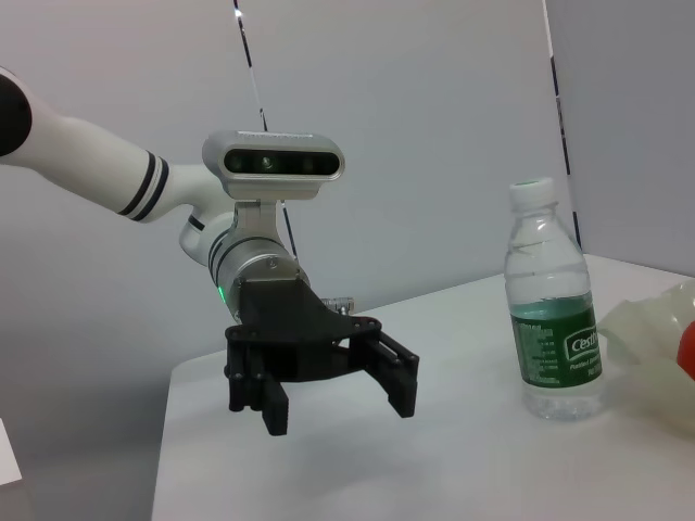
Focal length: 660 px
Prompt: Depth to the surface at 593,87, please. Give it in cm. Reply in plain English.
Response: The surface at 593,87 has a depth from the camera of 83.5 cm.

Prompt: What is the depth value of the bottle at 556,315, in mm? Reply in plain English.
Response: From the viewpoint of this photo, the bottle at 556,315 is 468 mm away.

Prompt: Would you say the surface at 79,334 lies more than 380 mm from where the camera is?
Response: Yes.

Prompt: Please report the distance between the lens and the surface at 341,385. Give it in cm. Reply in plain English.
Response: The surface at 341,385 sits 65.6 cm from the camera.

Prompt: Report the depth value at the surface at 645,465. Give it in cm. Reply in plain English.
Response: The surface at 645,465 sits 41.7 cm from the camera.

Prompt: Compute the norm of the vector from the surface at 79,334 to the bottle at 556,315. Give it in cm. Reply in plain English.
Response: The distance separating the surface at 79,334 and the bottle at 556,315 is roughly 61.8 cm.

